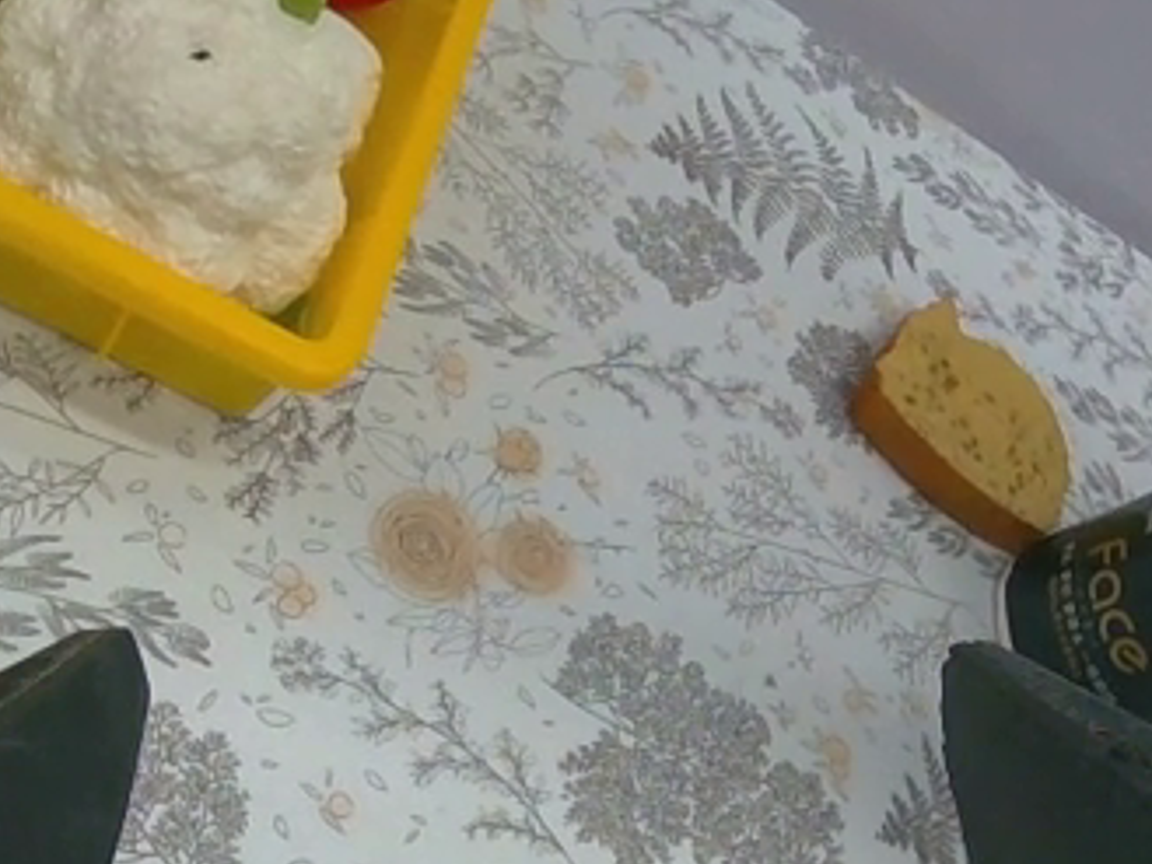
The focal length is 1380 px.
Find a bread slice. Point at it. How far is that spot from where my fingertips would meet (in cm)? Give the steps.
Where the fingertips would meet: at (537, 672), depth ≈ 14.9 cm
Bread slice: at (947, 404), depth ≈ 59.0 cm
Forward = object depth - fingertip depth = 59.0 - 14.9 = 44.1 cm
Right of the fingertips ≈ 17.2 cm
Down from the fingertips ≈ -6.2 cm
Total distance = sqrt(forward^2 + right^2 + down^2) = sqrt(44.1^2 + 17.2^2 + (-6.2)^2) = 47.7 cm
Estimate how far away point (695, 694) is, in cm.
48.9
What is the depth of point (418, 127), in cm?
43.9
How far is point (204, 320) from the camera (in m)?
0.37
